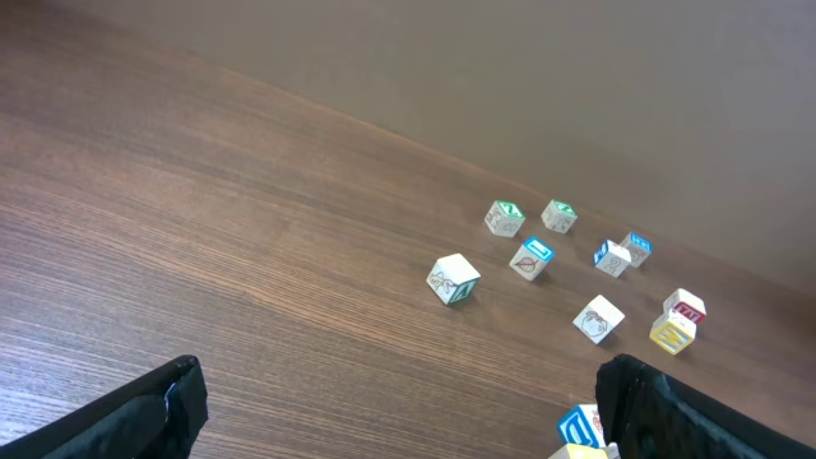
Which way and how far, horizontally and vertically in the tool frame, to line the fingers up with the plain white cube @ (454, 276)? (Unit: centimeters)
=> Right 3.9 centimetres, then down 11.8 centimetres.
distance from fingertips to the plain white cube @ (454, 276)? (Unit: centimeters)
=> About 26.1 centimetres.
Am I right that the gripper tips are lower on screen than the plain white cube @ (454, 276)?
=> Yes.
